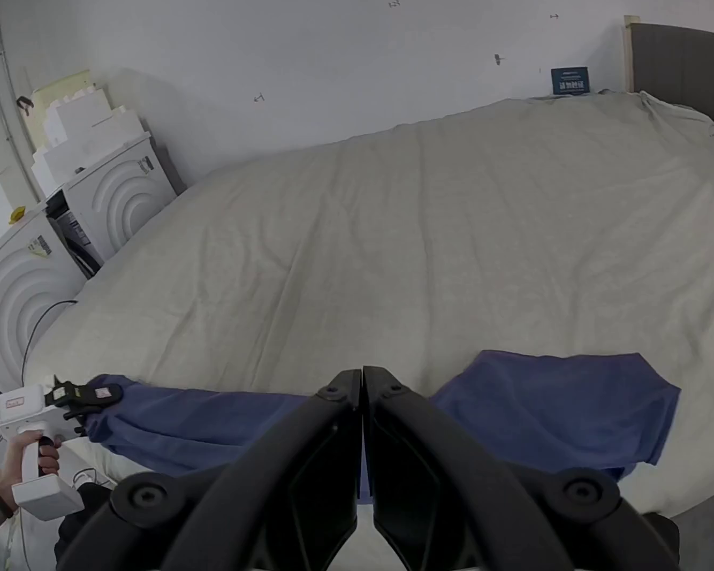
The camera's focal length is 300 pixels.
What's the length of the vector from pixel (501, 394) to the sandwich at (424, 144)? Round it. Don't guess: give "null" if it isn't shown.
null
